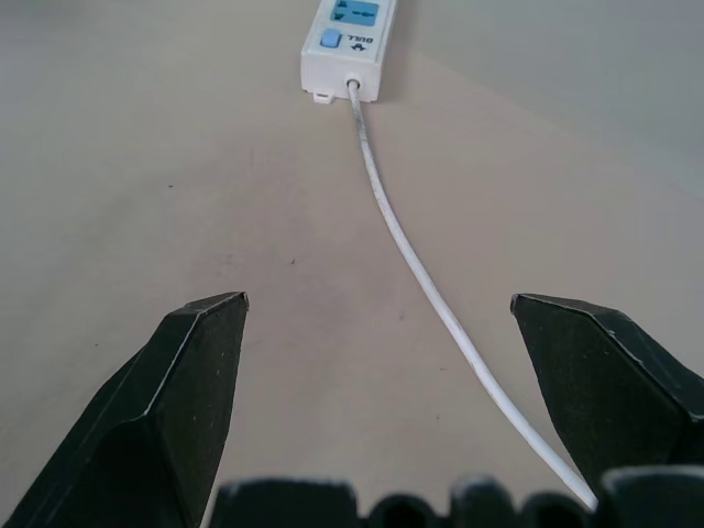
Operator: Please compare point 256,119 and point 603,417 and say which is nearer to the camera.
Robot: Point 603,417.
Operator: Is point 166,488 further back in the scene than point 263,206?
Robot: No.
Operator: Depth estimate for point 541,113, please. Give it in inches.
Robot: 13.5 inches.
Operator: Work out how far point 108,348 is from the camera's viewpoint. Give it in inches.
Robot: 8.2 inches.
Operator: What's the range from the camera to point 270,272, in inches?
Robot: 9.5 inches.
Operator: How far is point 256,119 to point 541,113, in inches?
Robot: 8.7 inches.
Operator: Q: distance between point 108,348 and point 263,206, in inches?
Robot: 4.5 inches.
